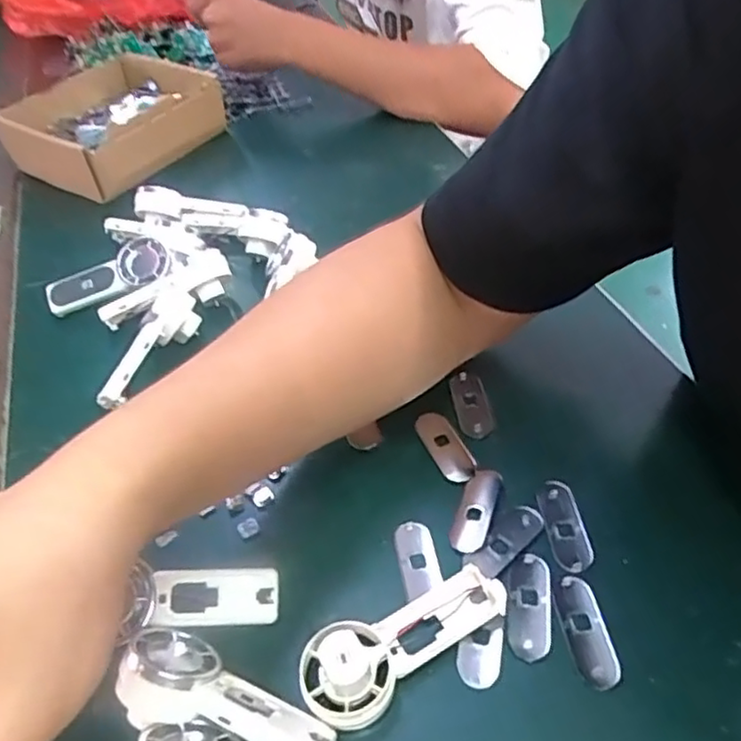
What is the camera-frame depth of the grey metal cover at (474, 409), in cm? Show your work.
Edge pixels: (461, 372), (482, 439)
Real size across the view ≈ 4.3 cm
Size in the image = √((482 - 461)² + (439 - 372)²) = 70 px
Focal length ≈ 660 px
Distance = focal length × real size / size in the image = 660 × 4.3 / 70 = 40.5 cm
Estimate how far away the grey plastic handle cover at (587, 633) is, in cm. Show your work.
Edge pixels: (564, 575), (608, 690)
Real size across the view ≈ 5.6 cm
Size in the image = √((608 - 564)² + (690 - 575)²) = 123 px
Distance = focal length × real size / size in the image = 660 × 5.6 / 123 = 30.0 cm
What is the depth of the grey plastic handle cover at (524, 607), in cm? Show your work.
Edge pixels: (526, 553), (531, 663)
Real size across the view ≈ 5.1 cm
Size in the image = √((531 - 526)² + (663 - 553)²) = 110 px
Distance = focal length × real size / size in the image = 660 × 5.1 / 110 = 30.6 cm
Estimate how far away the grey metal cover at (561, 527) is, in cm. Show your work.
Edge pixels: (550, 480), (579, 573)
Real size across the view ≈ 4.9 cm
Size in the image = √((579 - 550)² + (573 - 480)²) = 97 px
Distance = focal length × real size / size in the image = 660 × 4.9 / 97 = 33.3 cm
